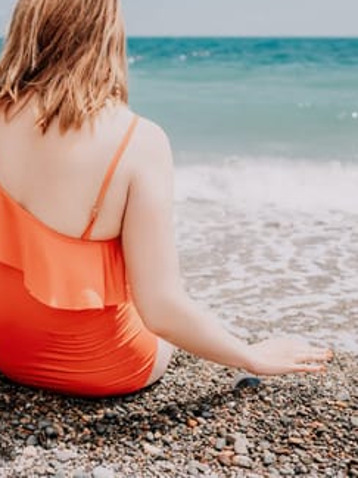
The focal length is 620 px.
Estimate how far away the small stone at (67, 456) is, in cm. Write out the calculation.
Endpoints: (55, 456), (77, 454)
Real span ≈ 8.9 cm
Span in the image = √((77 − 55)² + (456 − 454)²) = 22 px
Distance = focal length × real span ÷ span in the image = 620 × 8.9 ÷ 22 = 250.8 cm
